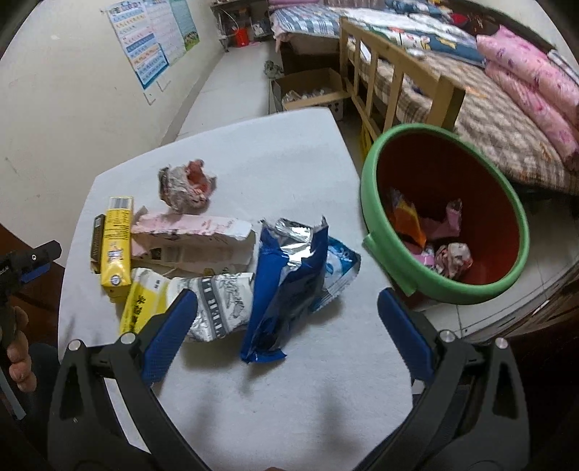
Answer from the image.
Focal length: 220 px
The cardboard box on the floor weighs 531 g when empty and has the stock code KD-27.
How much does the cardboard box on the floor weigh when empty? The cardboard box weighs 531 g when empty.
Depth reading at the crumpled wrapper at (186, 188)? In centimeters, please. 22.6cm.
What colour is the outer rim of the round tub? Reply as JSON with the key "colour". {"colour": "green"}
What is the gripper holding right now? Nothing; its jaws are open.
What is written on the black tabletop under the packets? The tabletop is white, not black.
